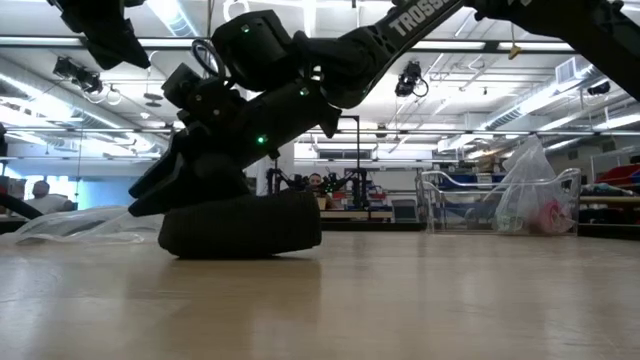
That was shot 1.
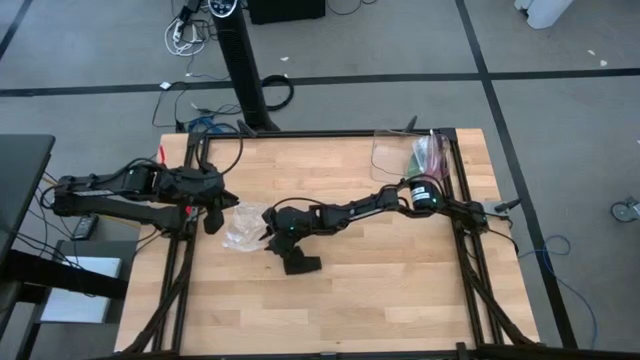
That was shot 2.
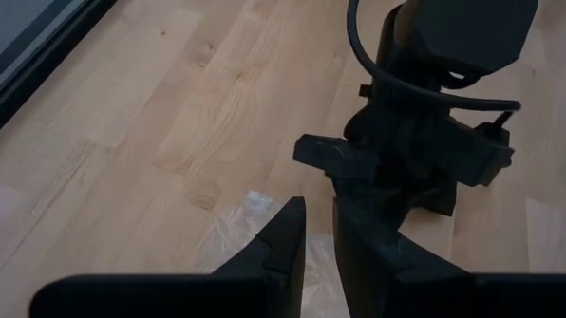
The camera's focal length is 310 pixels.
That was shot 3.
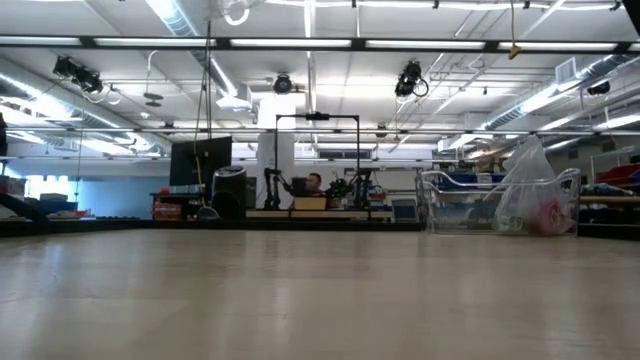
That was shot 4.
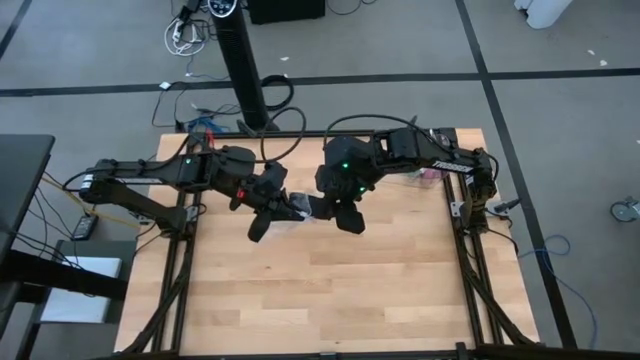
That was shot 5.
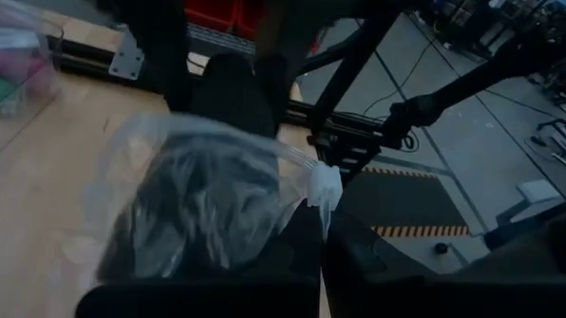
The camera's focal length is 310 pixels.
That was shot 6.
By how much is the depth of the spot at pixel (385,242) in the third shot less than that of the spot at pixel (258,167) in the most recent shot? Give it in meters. 0.062 m
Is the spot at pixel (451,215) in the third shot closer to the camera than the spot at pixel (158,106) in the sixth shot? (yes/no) Yes
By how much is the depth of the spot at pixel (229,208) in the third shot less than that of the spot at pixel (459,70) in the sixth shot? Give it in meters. 4.267 m
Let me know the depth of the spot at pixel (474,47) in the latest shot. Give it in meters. 5.063 m
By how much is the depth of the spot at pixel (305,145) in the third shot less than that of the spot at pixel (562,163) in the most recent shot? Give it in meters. 3.579 m
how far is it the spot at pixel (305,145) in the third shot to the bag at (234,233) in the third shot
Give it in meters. 0.144 m
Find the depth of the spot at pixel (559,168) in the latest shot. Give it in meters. 3.628 m
